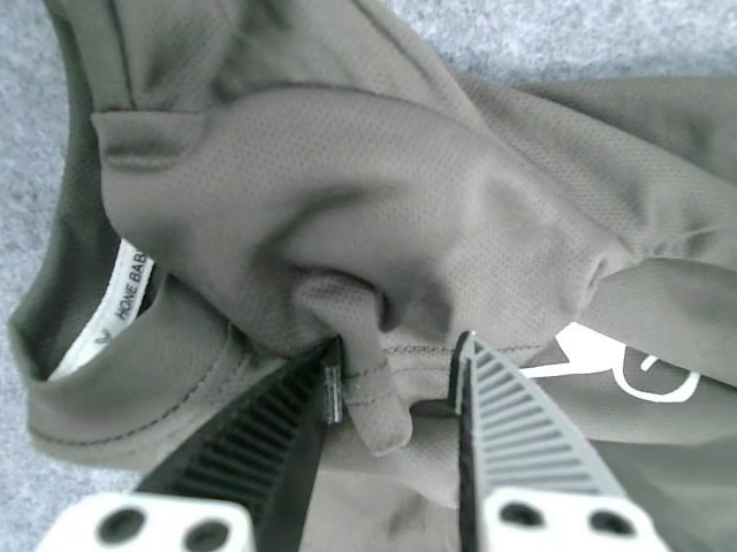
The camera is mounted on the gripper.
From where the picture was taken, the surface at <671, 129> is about 5.5 in away.
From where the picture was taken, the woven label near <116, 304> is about 5.6 in away.
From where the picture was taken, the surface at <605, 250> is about 5.5 in away.
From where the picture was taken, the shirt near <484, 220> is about 5.2 in away.
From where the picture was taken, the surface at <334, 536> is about 7.2 in away.
